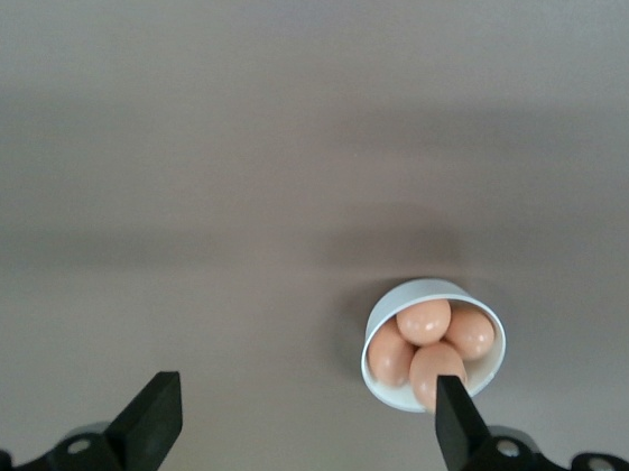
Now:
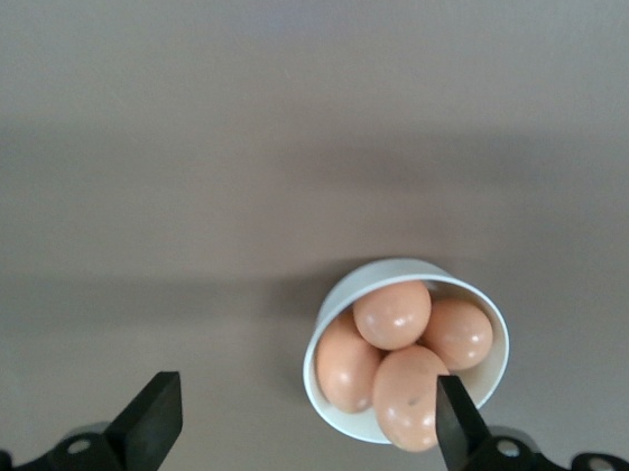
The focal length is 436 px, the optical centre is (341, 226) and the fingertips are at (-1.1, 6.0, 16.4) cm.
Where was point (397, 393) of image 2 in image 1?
[427, 374]
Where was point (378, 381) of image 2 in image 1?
[413, 366]
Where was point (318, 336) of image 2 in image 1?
[371, 336]
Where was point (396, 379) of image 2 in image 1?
[426, 365]
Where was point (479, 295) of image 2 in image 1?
[486, 309]
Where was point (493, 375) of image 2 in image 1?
[493, 365]
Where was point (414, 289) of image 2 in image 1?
[440, 304]
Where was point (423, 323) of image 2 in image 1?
[445, 327]
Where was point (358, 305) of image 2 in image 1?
[400, 314]
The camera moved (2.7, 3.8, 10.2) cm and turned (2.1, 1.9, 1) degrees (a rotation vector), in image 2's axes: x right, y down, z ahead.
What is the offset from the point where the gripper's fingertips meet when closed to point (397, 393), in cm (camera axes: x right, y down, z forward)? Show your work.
Same point in image 1: (427, 374)
Lens distortion: small
Without the rotation = (427, 374) rotated by (-2.1, -1.9, -1) degrees = (416, 390)
Shift in x = 416 − 397 = 19 px
Pixels from centre = 416 − 341 = 75 px
Depth = (focal length × move right − pixels from centre × move ahead) ÷ shift = (436 × 2.7 − 75 × 10.2) ÷ 19 = (1177.2 − 765) ÷ 19 = 412.2 ÷ 19 = 21.7 cm
Right of the camera = (x − centre x) × depth ÷ focal length = (397 − 341) × 21.7 ÷ 436 = 2.8 cm
Down from the camera = (y − centre y) × depth ÷ focal length = (393 − 226) × 21.7 ÷ 436 = 8.3 cm
Offset = (right, down, depth) − fingertips = (2.8, 8.3, 21.7) − (-1.1, 6.0, 16.4) = (3.9, 2.3, 5.3) cm
Between the fingers? no
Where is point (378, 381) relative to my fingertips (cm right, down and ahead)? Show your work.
Same point in image 1: (413, 366)
Lens distortion: small
Without the rotation = (413, 366) rotated by (-2.1, -1.9, -1) degrees = (402, 382)
Shift in x = 402 − 378 = 24 px
Pixels from centre = 402 − 341 = 61 px
Depth = (focal length × move right − pixels from centre × move ahead) ÷ shift = (436 × 2.7 − 61 × 10.2) ÷ 24 = (1177.2 − 622.2) ÷ 24 = 555 ÷ 24 = 23.1 cm
Right of the camera = (x − centre x) × depth ÷ focal length = (378 − 341) × 23.1 ÷ 436 = 2.0 cm
Down from the camera = (y − centre y) × depth ÷ focal length = (381 − 226) × 23.1 ÷ 436 = 8.2 cm
Offset = (right, down, depth) − fingertips = (2.0, 8.2, 23.1) − (-1.1, 6.0, 16.4) = (3.1, 2.2, 6.7) cm
Between the fingers? no
